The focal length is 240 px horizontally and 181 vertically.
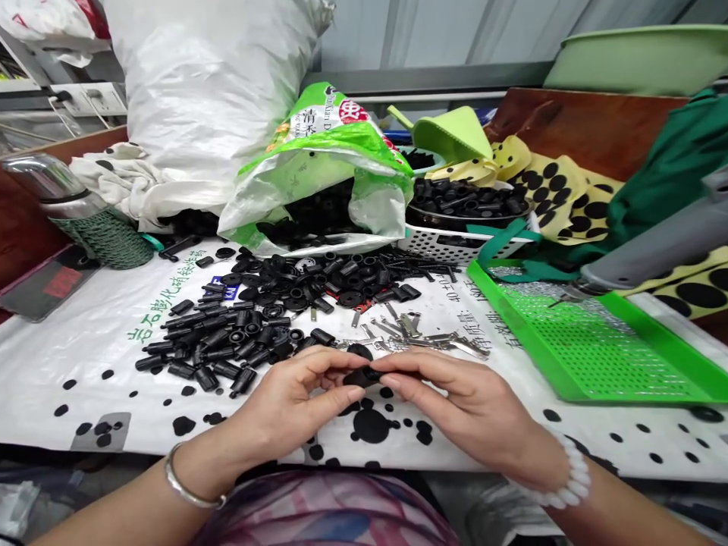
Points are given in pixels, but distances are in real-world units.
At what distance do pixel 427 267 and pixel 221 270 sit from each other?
0.37 m

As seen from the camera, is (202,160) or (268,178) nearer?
(268,178)

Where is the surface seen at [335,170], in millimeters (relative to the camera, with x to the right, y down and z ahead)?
(-42, -198, 341)

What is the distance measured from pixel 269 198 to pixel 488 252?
0.33 metres

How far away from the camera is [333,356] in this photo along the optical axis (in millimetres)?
203

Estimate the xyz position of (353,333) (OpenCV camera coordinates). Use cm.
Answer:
(-1.6, 10.7, 32.0)

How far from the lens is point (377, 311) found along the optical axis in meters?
0.36

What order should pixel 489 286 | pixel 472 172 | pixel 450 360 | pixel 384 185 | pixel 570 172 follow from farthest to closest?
pixel 472 172 > pixel 570 172 > pixel 489 286 > pixel 384 185 > pixel 450 360

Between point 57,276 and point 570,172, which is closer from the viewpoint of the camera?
point 57,276

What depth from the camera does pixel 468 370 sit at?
0.595 feet

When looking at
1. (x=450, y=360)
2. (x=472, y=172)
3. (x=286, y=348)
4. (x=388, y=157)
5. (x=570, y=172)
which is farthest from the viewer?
(x=472, y=172)

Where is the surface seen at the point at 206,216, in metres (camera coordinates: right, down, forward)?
(-0.314, -0.153, 0.413)

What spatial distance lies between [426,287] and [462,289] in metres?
0.05

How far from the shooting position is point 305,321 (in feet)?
1.07

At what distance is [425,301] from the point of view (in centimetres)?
38.8

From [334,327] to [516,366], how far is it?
216 millimetres

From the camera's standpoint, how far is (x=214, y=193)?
34.8cm

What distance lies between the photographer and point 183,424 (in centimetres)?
20.1

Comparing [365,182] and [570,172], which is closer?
[365,182]

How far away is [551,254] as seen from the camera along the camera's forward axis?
0.45 meters

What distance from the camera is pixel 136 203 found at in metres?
0.31

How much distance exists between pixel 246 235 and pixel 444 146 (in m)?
0.62

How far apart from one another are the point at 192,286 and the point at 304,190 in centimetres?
27.9
